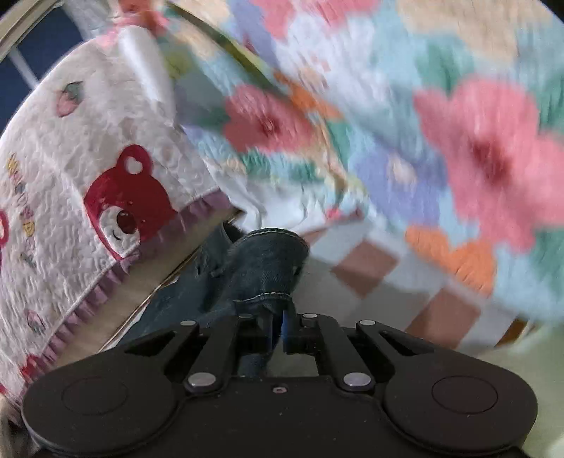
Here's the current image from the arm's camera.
How far is the checked sheet near (370, 271) from me, looking through this camera, in inches? Number only.

12.1

camera-to-pixel (155, 236) minus camera-to-floral quilt near (423, 123), in inches? Number only.

11.8

Need to know the nearer one: pixel (458, 252) or pixel (110, 310).

pixel (458, 252)

